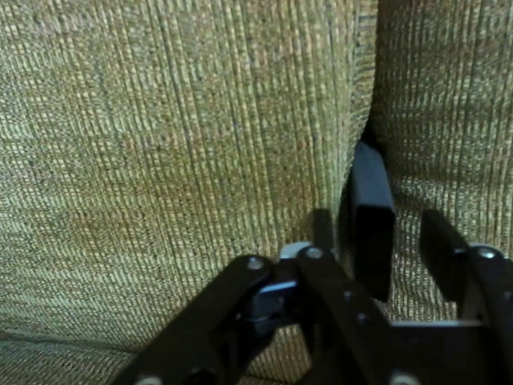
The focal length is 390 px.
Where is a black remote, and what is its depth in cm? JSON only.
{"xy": [373, 214], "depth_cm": 15.8}
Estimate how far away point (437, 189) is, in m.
0.20
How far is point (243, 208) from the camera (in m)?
0.17
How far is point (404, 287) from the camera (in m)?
0.22
